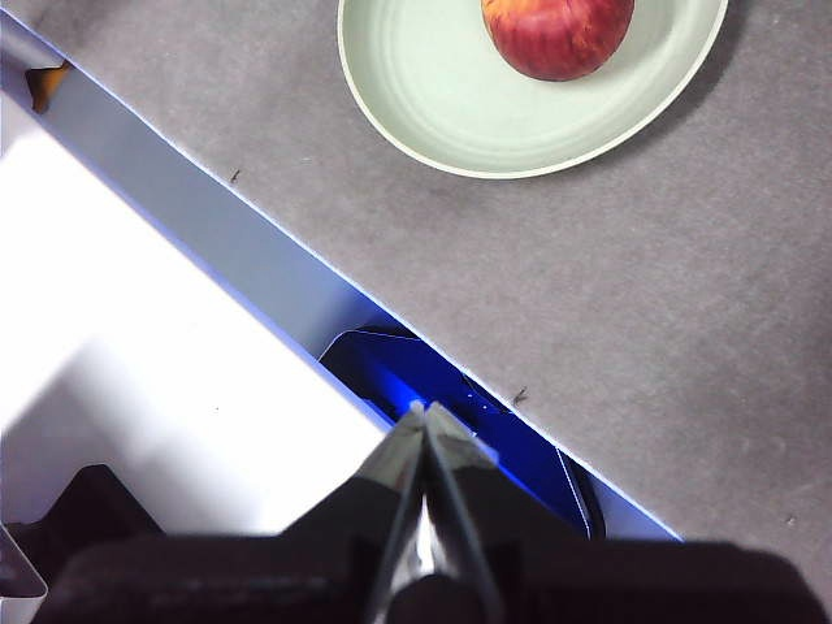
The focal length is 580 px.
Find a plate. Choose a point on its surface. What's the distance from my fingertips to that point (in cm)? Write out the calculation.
Where the fingertips would meet: pixel (426, 423), depth ≈ 13.4 cm
Plate: pixel (442, 105), depth ≈ 33.0 cm
Forward = object depth - fingertip depth = 33.0 - 13.4 = 19.6 cm
Right of the fingertips ≈ 0.9 cm
Down from the fingertips ≈ -14.1 cm
Straight-line distance = sqrt(forward^2 + right^2 + down^2) = sqrt(19.6^2 + 0.9^2 + (-14.1)^2) = 24.2 cm
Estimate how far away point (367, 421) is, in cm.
32.2
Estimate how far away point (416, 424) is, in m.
0.120
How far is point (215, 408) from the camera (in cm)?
35.2
